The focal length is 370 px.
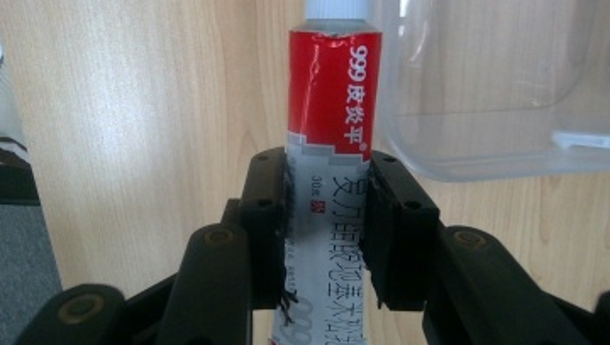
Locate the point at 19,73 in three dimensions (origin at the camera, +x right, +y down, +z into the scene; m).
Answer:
(-0.156, -0.054, 0.191)

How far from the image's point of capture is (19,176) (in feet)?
1.16

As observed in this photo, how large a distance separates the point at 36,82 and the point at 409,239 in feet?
0.71

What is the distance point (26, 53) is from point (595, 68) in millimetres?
354

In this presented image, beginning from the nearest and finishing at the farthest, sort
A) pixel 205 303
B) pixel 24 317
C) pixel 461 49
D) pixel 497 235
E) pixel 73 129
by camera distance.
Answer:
pixel 205 303
pixel 73 129
pixel 461 49
pixel 497 235
pixel 24 317

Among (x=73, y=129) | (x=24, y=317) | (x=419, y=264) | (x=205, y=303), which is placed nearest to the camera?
(x=205, y=303)

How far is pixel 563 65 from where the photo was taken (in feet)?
0.82

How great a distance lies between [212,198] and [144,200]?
4.2 cm

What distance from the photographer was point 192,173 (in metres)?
0.23

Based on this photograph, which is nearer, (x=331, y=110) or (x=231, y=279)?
(x=231, y=279)

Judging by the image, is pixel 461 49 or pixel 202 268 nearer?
pixel 202 268

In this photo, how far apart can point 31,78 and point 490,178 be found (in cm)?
29.8

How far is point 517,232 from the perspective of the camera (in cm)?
29.0

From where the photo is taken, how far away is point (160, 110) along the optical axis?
0.21 meters

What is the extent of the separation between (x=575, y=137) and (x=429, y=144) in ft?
0.37

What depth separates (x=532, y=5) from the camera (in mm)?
234

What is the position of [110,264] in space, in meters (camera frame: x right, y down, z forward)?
(-0.127, 0.061, 0.236)

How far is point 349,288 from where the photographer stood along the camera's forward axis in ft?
0.31

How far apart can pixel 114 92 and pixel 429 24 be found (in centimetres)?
19.1

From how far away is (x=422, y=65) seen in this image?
233mm

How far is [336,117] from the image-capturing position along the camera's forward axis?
0.09 metres

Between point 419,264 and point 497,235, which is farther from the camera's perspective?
point 497,235

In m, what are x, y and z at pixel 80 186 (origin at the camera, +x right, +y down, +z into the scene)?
(-0.136, 0.009, 0.216)
